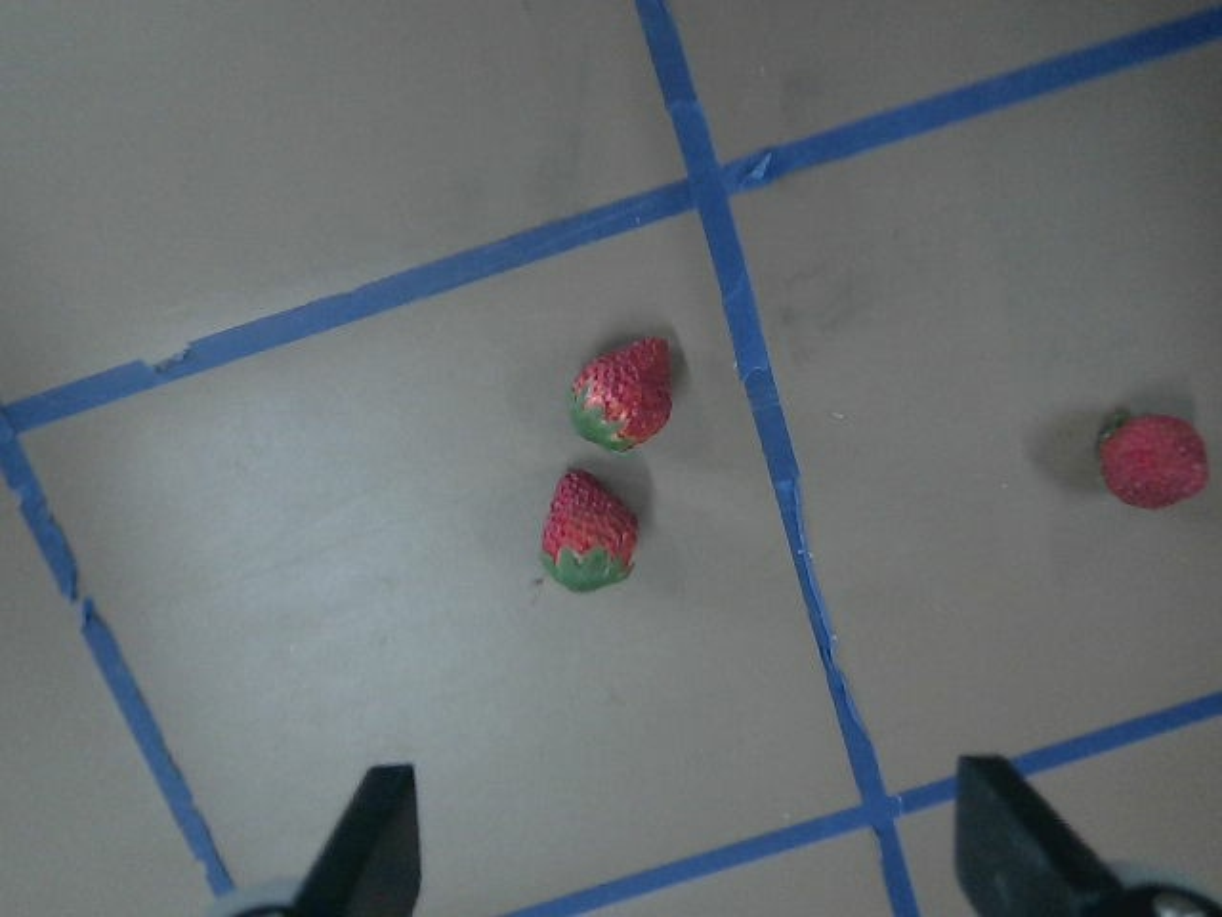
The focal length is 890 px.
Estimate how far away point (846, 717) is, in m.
0.33
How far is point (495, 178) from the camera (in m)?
0.28
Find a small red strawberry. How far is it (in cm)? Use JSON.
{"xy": [592, 526], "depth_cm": 28.0}
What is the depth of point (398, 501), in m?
0.30
